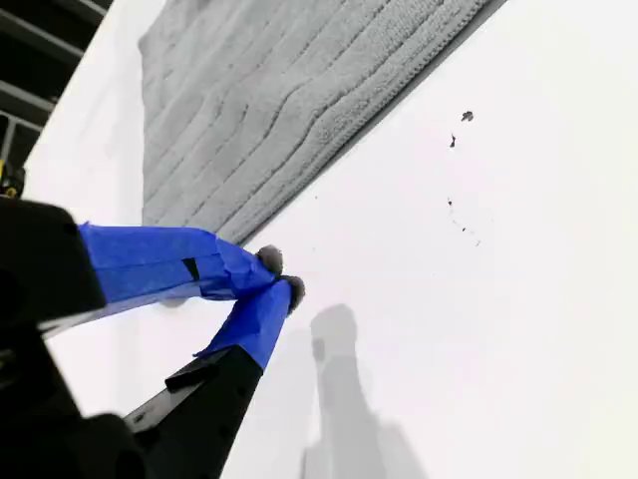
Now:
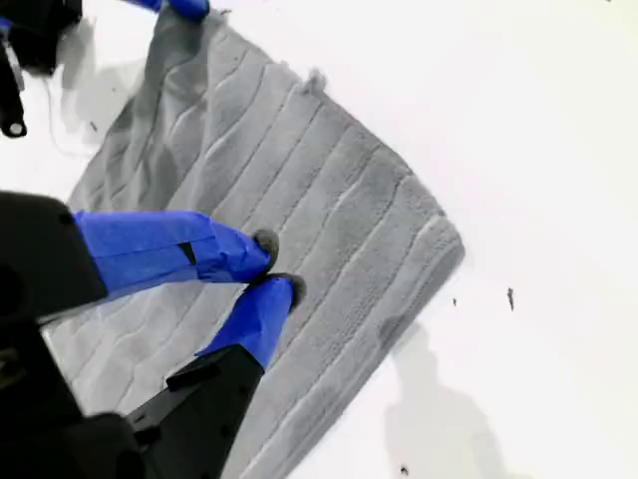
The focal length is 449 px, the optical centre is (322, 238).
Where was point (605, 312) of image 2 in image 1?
out of view
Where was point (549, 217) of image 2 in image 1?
out of view
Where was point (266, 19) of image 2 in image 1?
out of view
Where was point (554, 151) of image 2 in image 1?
out of view
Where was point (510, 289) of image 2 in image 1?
out of view
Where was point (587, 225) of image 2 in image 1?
out of view
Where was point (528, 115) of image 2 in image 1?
out of view
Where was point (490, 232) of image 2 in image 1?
out of view
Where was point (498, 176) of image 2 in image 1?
out of view
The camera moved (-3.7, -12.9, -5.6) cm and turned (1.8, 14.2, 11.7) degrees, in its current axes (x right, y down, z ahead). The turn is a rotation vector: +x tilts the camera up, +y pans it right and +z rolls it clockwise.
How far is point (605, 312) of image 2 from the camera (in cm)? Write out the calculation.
Same point in image 1: out of view, so can't triangulate
Estimated depth ≈ 15.7 cm
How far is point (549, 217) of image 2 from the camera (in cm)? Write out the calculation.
Same point in image 1: out of view, so can't triangulate
Estimated depth ≈ 17.2 cm
